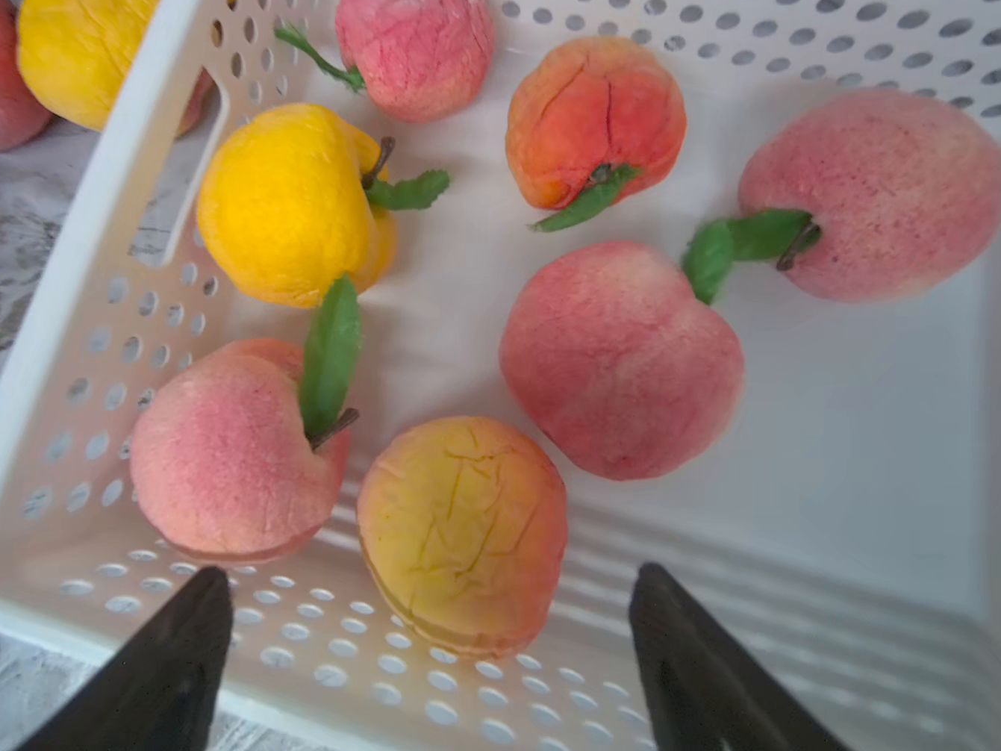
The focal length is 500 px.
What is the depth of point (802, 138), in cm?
17.9
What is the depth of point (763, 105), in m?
0.223
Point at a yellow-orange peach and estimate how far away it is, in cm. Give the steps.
Position in the image: (463, 535)
Opposite edges: (357, 507), (563, 559)
Size in the image = √((563 - 357)² + (559 - 507)²) = 212 px
Physical size ≈ 6.3 cm
Distance from the camera = focal length · physical size / size in the image = 500 · 6.3 / 212 = 14.9 cm
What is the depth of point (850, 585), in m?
0.191
